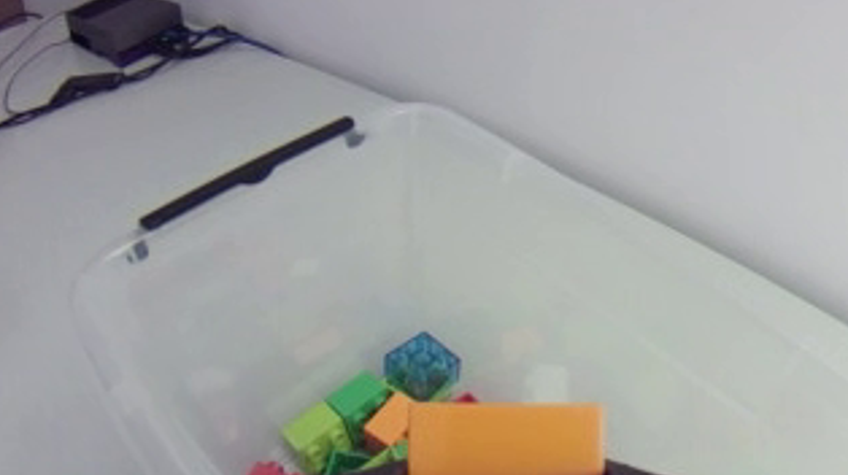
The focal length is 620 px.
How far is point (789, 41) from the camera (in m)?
0.376
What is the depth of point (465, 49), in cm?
55.1
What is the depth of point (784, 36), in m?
0.377
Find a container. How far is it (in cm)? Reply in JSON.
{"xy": [414, 230], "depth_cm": 30.5}
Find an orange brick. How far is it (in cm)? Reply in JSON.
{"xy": [503, 462], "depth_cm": 9.2}
